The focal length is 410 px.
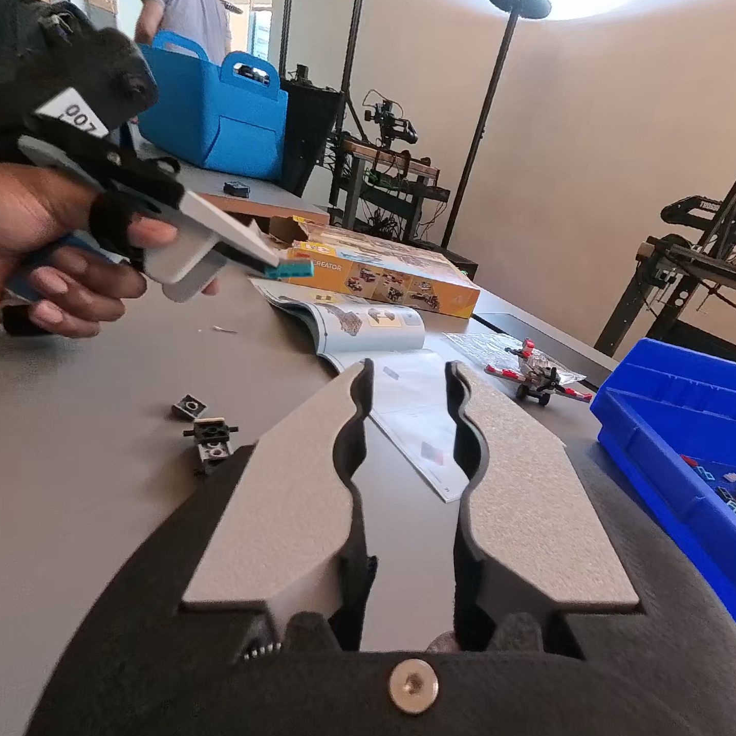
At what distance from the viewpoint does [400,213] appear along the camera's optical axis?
10.386ft

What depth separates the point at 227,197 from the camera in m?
1.095

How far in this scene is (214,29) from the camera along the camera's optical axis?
2843 mm

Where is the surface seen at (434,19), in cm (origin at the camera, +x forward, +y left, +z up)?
(335.1, -54.9, 261.4)

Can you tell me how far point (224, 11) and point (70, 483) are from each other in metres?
3.610

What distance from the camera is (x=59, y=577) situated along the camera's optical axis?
17.1 cm

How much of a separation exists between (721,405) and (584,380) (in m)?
0.159

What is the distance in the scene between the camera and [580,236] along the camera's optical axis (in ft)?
8.620

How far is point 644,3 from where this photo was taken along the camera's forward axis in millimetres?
2246

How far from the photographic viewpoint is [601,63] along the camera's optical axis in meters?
2.448

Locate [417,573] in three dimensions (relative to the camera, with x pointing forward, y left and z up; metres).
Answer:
(0.201, -0.027, -0.107)

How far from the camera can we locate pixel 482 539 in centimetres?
6.9

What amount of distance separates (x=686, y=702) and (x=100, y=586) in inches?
7.79

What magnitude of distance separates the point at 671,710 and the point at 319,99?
167.5 centimetres

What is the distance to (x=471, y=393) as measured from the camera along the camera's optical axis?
4.41 inches

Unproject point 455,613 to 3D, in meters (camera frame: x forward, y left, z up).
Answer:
(0.180, -0.042, -0.117)

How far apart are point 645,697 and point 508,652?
1.7 centimetres
